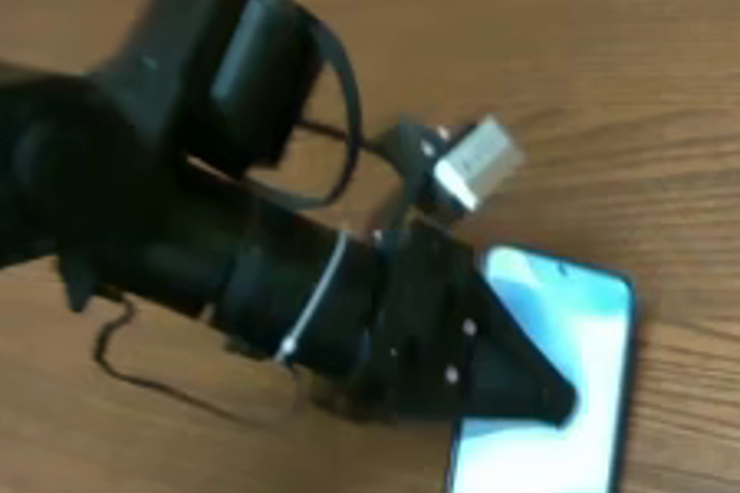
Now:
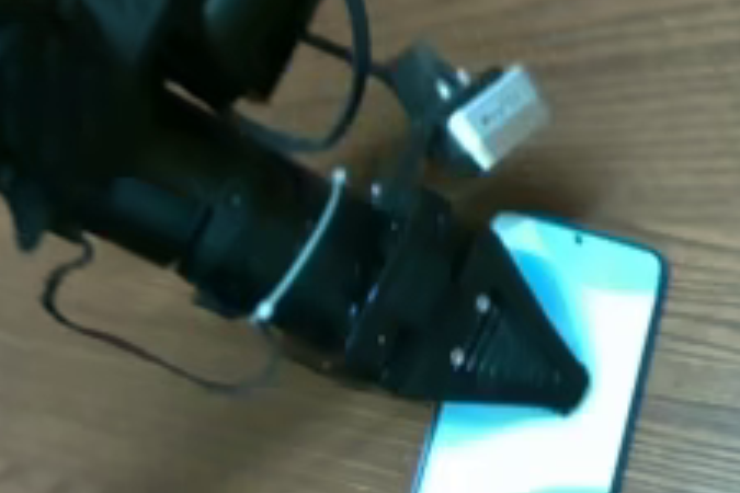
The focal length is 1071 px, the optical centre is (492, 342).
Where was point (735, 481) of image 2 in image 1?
out of view
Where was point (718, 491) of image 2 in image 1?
out of view
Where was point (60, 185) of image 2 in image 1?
moved
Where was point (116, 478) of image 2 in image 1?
out of view
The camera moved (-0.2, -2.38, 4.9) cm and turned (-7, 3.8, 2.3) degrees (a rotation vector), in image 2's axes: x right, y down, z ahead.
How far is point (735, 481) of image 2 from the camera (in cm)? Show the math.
Match in image 1: out of view, so can't triangulate
Estimated depth ≈ 40.6 cm
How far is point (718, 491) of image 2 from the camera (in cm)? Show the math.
Match in image 1: out of view, so can't triangulate
Estimated depth ≈ 40.7 cm
